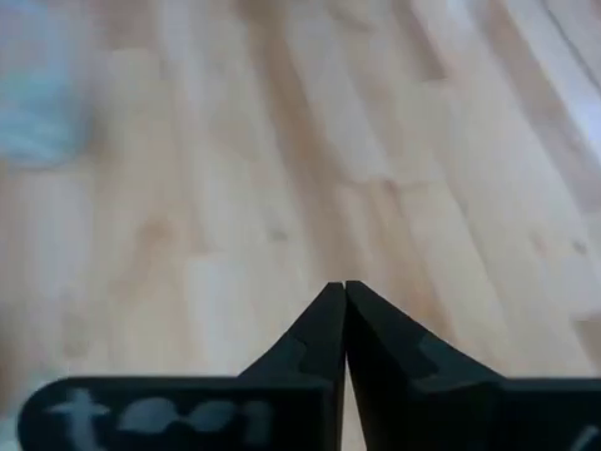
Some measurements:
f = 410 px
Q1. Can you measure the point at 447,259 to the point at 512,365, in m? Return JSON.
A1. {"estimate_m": 0.086}

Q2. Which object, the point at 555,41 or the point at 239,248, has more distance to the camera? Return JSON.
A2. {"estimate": "point at 555,41"}

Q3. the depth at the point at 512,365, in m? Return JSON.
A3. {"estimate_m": 0.278}

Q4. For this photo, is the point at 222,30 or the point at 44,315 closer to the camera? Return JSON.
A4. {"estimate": "point at 44,315"}

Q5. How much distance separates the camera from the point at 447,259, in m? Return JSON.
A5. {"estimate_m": 0.307}

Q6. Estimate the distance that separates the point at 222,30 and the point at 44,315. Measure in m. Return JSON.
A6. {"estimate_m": 0.293}

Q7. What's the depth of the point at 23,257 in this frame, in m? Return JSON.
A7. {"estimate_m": 0.304}

